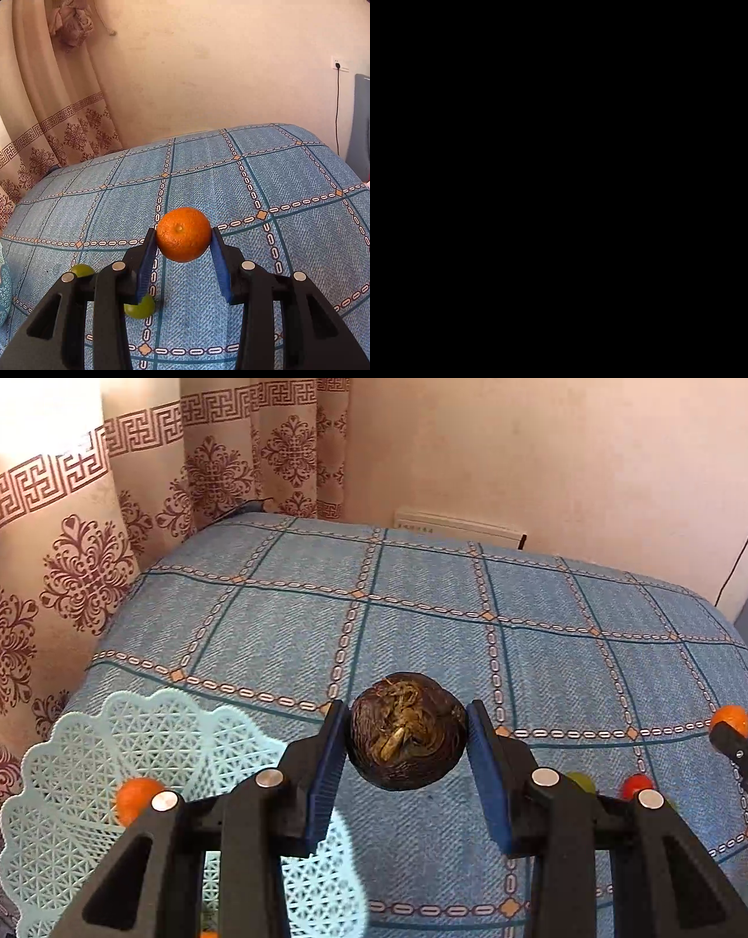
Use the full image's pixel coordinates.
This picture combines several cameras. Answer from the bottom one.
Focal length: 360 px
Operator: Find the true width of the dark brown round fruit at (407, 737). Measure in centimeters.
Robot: ~3.8 centimeters.
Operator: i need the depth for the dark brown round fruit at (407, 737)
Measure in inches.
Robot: ~3.9 inches.
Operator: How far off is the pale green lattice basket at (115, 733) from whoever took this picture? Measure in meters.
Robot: ~0.159 meters.
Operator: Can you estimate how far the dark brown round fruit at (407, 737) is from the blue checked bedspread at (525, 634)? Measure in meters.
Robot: ~0.259 meters.
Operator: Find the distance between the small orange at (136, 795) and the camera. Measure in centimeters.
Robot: ~13.8 centimeters.
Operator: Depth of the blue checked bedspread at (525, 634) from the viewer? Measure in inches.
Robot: ~13.0 inches.
